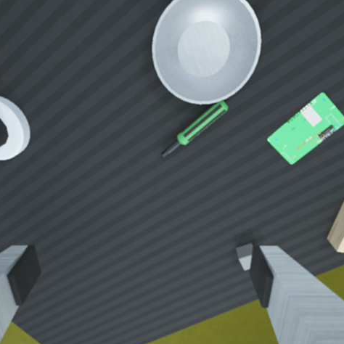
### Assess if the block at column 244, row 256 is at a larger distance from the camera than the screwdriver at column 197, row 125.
Yes

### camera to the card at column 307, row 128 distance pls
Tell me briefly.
Looks like 36.4 cm.

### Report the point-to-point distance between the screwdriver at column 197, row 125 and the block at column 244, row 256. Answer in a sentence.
It's about 22.3 cm.

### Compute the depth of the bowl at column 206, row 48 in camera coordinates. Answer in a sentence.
The bowl at column 206, row 48 sits about 32.5 cm away.

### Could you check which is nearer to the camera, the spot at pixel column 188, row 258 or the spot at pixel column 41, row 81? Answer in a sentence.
The spot at pixel column 41, row 81 is closer to the camera.

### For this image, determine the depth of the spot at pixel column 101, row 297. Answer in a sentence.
That's 51.4 cm.

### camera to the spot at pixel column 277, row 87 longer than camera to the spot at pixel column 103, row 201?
No

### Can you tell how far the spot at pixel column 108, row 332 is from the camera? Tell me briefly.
Approximately 55.6 cm.

